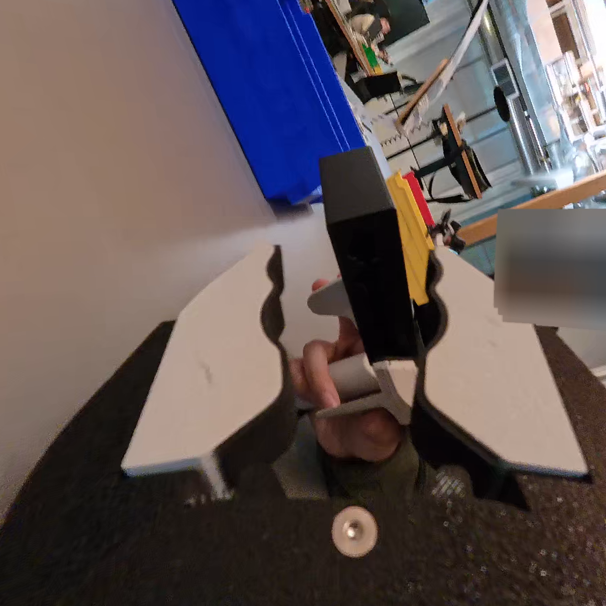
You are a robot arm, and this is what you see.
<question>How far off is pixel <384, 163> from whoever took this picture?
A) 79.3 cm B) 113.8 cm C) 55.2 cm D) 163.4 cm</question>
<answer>D) 163.4 cm</answer>
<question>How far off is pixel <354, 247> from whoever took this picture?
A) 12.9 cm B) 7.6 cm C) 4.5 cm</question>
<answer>A) 12.9 cm</answer>
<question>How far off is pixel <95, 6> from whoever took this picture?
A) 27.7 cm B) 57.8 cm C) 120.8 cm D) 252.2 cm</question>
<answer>A) 27.7 cm</answer>
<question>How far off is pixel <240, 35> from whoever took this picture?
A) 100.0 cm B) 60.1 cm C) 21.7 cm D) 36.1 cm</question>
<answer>D) 36.1 cm</answer>
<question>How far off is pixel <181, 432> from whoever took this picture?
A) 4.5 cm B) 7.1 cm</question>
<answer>B) 7.1 cm</answer>
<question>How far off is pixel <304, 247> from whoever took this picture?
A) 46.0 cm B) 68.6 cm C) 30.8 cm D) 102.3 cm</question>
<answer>A) 46.0 cm</answer>
